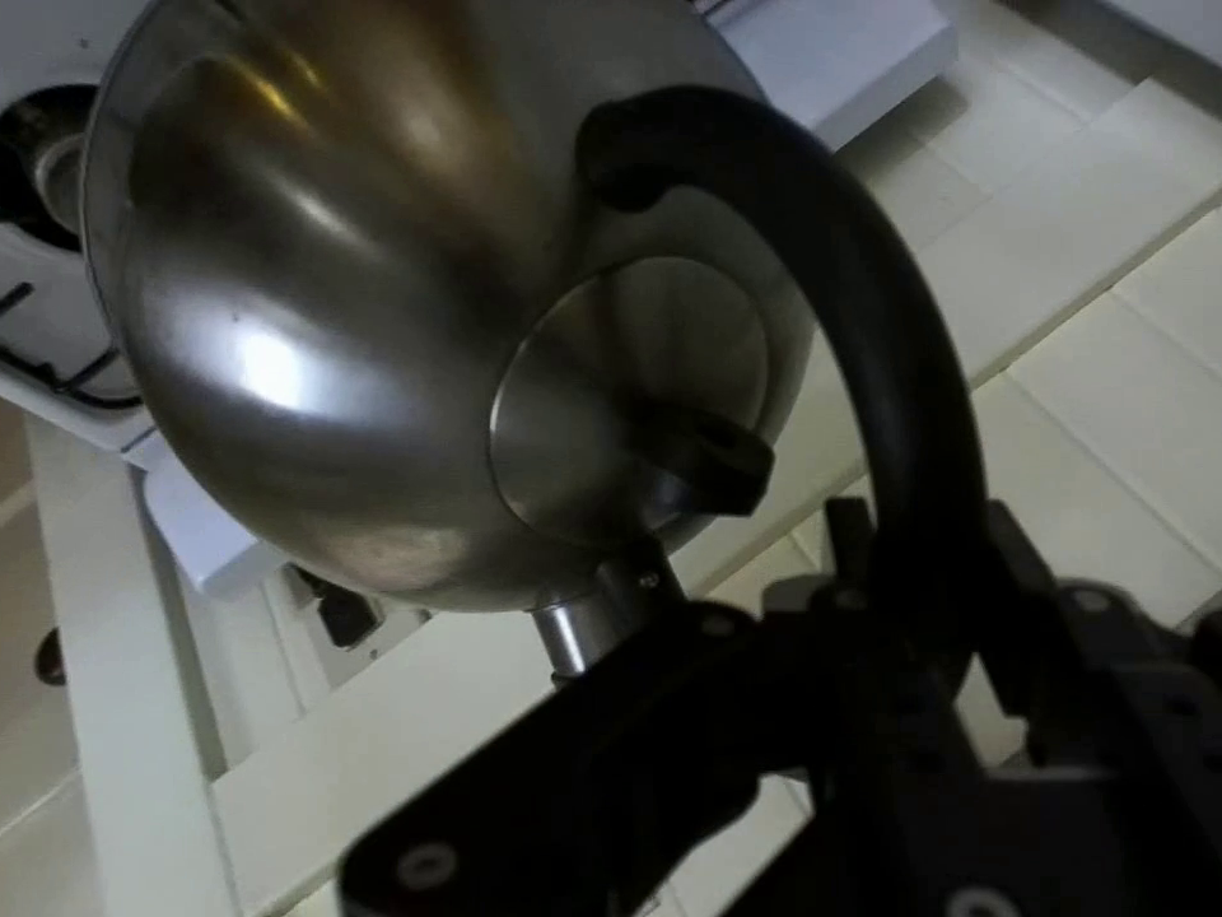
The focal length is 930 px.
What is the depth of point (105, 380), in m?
0.576
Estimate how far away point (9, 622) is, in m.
0.862
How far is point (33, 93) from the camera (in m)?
0.467
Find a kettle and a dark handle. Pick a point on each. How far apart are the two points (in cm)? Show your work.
Kettle: pixel (460, 212), depth ≈ 18.8 cm
Dark handle: pixel (686, 135), depth ≈ 15.4 cm
Gap across the image ≈ 4.8 cm
Depth gap = 18.8 - 15.4 = 3.4 cm
Total distance = sqrt(gap across the image^2 + depth gap^2) = sqrt(4.8^2 + 3.4^2) = 5.9 cm
